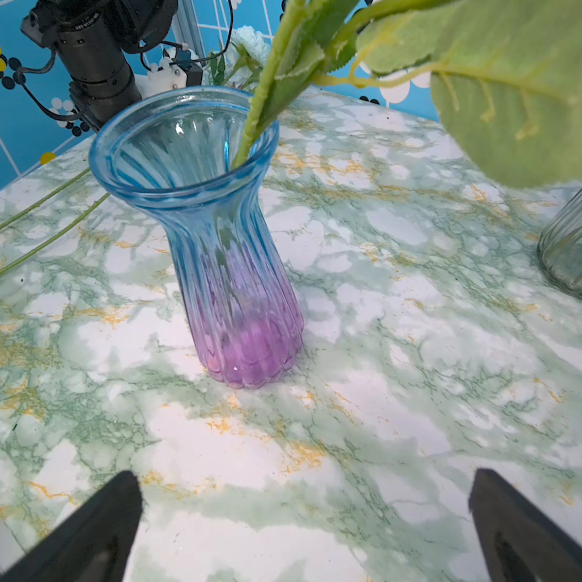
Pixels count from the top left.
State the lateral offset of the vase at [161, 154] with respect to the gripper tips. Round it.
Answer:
Should be 0.09 m to the left.
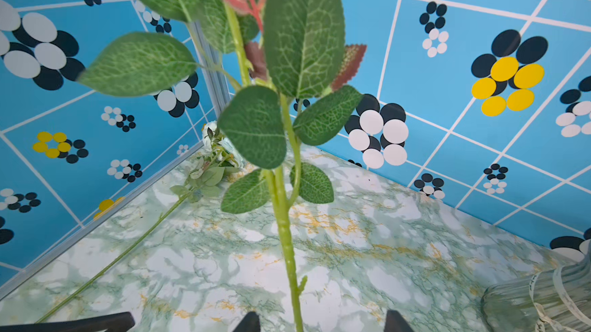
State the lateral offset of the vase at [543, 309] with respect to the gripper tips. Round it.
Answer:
Should be 0.30 m to the right.
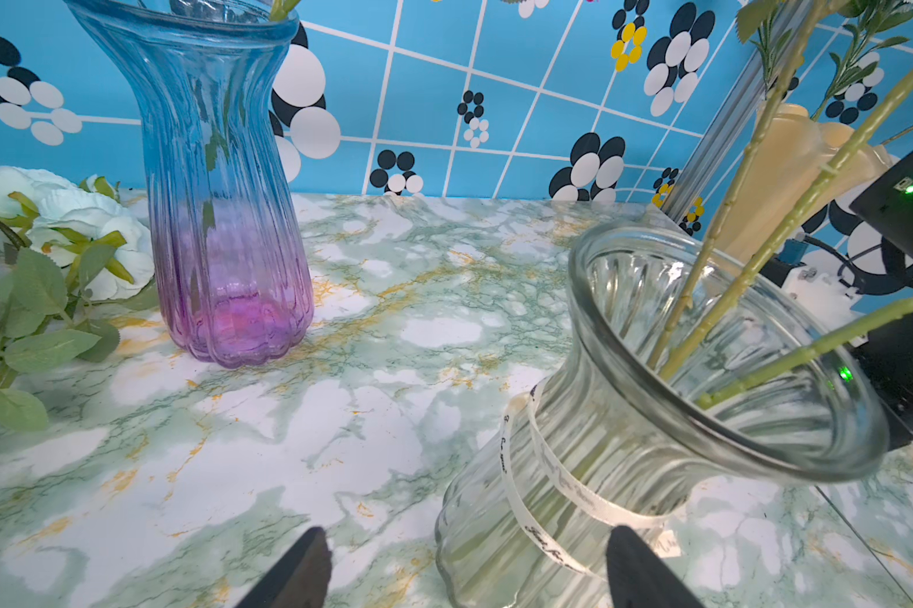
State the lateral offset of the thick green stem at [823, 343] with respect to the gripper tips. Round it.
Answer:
Should be 0.12 m to the right.
